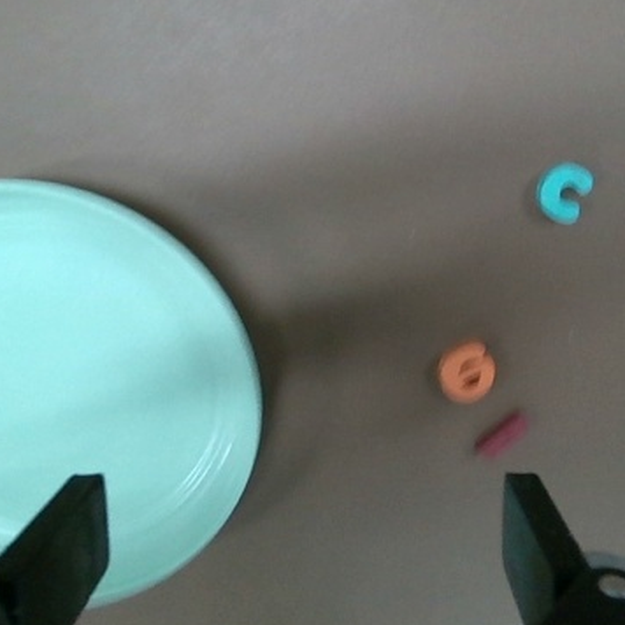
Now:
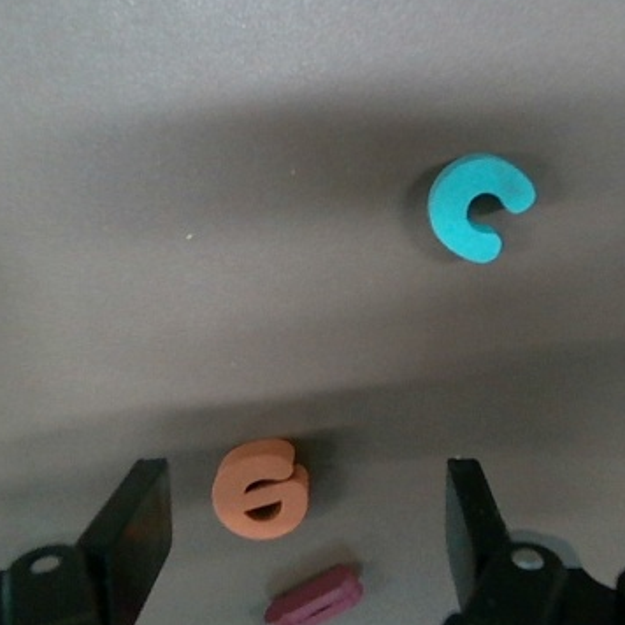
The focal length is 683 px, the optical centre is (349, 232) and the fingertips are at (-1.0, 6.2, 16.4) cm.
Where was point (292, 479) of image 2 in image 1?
[484, 363]
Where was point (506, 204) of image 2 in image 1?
[578, 189]
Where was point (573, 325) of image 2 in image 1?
[622, 249]
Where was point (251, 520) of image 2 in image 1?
[466, 388]
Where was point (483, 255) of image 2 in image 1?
[571, 219]
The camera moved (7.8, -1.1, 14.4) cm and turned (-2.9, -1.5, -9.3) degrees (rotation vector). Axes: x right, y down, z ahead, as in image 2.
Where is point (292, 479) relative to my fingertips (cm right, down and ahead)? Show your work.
In image 1: (484, 363)
Lens distortion: small
Corrected for the turn = (484, 363) rotated by (2.9, 1.5, 9.3) degrees = (481, 350)
Disparity in x = 481 - 292 = 189 px
Pixels from centre = 481 - 349 = 132 px
Depth = (focal length · move right - pixels from centre · move ahead) / disparity = (683 · 7.8 - 132 · 14.4) / 189 = (5327.4 - 1900.8) / 189 = 3426.6 / 189 = 18.1 cm
Right of the camera = (x - centre x) · depth / focal length = (292 - 349) · 18.1 / 683 = -1.5 cm
Down from the camera = (y - centre y) · depth / focal length = (479 - 232) · 18.1 / 683 = 6.5 cm
Offset = (right, down, depth) - fingertips = (-1.5, 6.5, 18.1) - (-1.0, 6.2, 16.4) = (-0.5, 0.3, 1.7) cm
Would closing now pinch that exact spot? no
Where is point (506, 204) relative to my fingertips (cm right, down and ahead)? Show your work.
In image 1: (578, 189)
Lens distortion: small
Corrected for the turn = (578, 189) rotated by (2.9, 1.5, 9.3) degrees = (606, 193)
Disparity in x = 606 - 506 = 100 px
Pixels from centre = 606 - 349 = 257 px
Depth = (focal length · move right - pixels from centre · move ahead) / disparity = (683 · 7.8 - 257 · 14.4) / 100 = (5327.4 - 3700.8) / 100 = 1626.6 / 100 = 16.3 cm
Right of the camera = (x - centre x) · depth / focal length = (506 - 349) · 16.3 / 683 = 3.7 cm
Down from the camera = (y - centre y) · depth / focal length = (204 - 232) · 16.3 / 683 = -0.7 cm
Offset = (right, down, depth) - fingertips = (3.7, -0.7, 16.3) - (-1.0, 6.2, 16.4) = (4.7, -6.9, -0.1) cm
Would closing now pinch that exact spot? no
